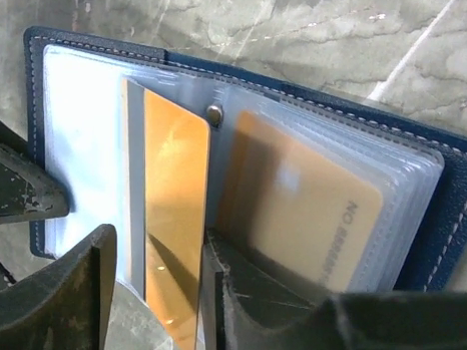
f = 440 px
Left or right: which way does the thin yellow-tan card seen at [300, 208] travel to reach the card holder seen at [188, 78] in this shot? left
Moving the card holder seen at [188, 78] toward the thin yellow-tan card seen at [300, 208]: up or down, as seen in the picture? down
